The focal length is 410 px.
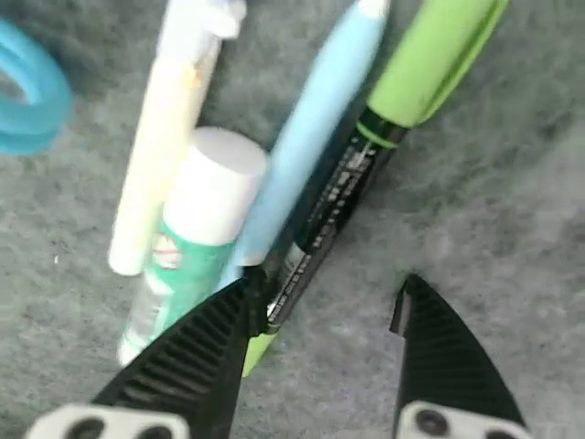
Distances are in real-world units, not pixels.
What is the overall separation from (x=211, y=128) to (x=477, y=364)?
0.265 feet

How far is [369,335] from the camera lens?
13.9 cm

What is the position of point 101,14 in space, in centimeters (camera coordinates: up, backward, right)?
(4.5, -9.1, -4.4)

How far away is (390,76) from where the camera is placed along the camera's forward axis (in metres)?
0.088

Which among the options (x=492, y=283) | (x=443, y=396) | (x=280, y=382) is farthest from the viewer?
(x=280, y=382)

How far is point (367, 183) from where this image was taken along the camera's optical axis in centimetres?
10.0

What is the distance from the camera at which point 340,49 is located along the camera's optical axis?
87 millimetres

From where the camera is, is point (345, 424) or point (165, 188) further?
point (345, 424)

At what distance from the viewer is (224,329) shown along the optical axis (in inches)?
3.97

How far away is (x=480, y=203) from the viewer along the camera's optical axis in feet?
0.357

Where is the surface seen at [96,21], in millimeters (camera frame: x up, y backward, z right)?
(44, -92, -45)

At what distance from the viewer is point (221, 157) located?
0.091 m

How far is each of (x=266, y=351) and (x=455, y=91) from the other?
0.340 ft

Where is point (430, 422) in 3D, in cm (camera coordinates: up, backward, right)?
(-3.6, -7.4, 2.3)

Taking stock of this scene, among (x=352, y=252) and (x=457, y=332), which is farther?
(x=352, y=252)

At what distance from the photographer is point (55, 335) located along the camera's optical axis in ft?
0.499

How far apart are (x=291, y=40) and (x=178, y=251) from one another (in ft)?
0.186

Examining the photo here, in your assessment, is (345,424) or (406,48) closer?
(406,48)

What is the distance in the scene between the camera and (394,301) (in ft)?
0.426

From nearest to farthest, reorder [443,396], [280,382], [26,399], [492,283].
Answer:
[443,396]
[492,283]
[280,382]
[26,399]

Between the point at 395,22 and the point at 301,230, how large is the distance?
5.4 centimetres

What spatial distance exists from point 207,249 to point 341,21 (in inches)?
2.39
